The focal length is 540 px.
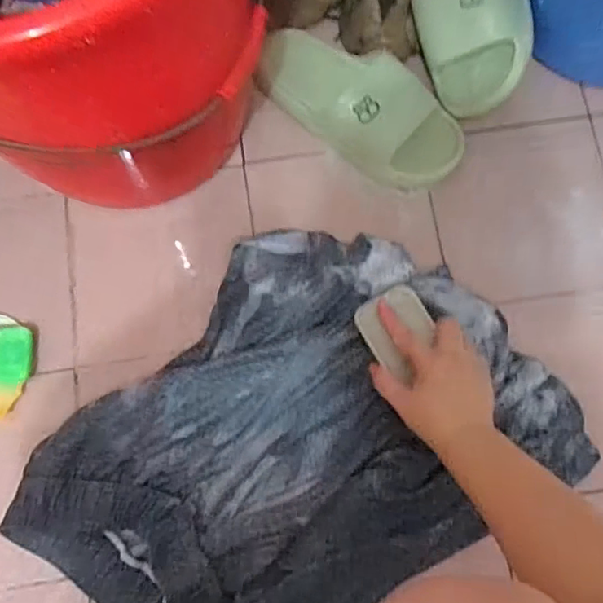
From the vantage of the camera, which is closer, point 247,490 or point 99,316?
point 247,490

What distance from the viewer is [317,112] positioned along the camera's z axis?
0.594 metres

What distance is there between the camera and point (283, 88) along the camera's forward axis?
61.5 cm

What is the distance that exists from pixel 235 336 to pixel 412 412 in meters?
0.196

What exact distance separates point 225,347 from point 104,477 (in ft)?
0.553

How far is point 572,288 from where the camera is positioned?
0.580 m

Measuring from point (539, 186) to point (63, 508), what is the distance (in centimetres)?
59.1

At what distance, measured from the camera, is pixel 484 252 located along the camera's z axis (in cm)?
59.2

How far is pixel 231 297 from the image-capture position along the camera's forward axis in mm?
567

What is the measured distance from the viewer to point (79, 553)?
0.515 m

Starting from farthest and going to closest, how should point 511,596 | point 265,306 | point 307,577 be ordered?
point 265,306
point 307,577
point 511,596

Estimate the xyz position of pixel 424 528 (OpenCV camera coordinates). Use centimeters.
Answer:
(11.9, 22.0, 52.3)

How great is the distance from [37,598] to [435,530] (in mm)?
389

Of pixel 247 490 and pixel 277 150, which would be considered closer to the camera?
pixel 247 490

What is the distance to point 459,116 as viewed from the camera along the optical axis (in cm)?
60.3

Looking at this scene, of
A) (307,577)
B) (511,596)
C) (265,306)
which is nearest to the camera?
(511,596)

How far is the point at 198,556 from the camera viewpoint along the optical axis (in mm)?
486

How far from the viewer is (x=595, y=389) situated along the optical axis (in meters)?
0.568

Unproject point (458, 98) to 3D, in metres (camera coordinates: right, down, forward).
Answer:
(0.173, -0.224, 0.596)

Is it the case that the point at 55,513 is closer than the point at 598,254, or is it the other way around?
the point at 55,513

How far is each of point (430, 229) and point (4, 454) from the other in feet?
1.657

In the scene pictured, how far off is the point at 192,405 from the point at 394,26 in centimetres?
46.1

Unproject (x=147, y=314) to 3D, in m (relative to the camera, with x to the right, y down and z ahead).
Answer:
(-0.167, 0.015, 0.586)
